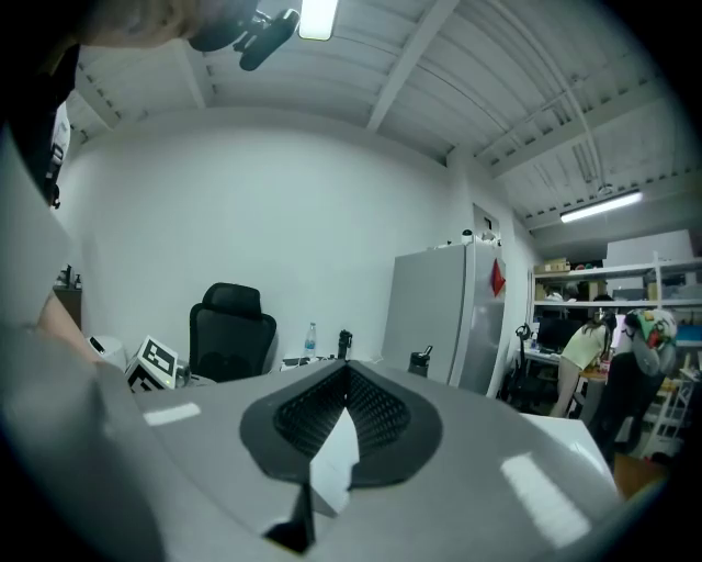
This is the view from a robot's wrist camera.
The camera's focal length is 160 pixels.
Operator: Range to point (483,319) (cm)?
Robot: 62.7 cm.
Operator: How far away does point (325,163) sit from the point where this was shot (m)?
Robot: 1.107 m.
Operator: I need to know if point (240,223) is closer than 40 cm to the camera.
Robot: No.
